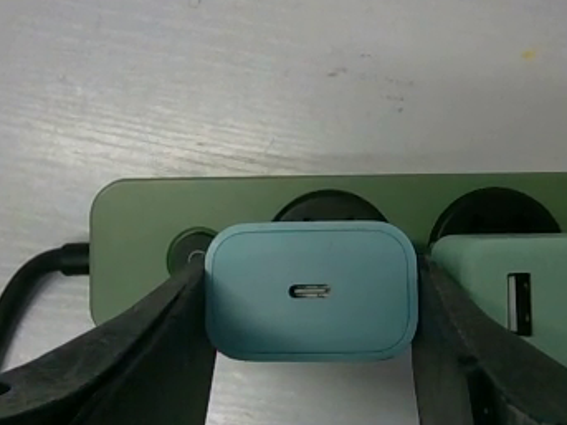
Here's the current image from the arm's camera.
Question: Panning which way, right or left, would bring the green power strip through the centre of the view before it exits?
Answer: Left.

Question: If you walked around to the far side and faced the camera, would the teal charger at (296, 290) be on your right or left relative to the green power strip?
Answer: Left.

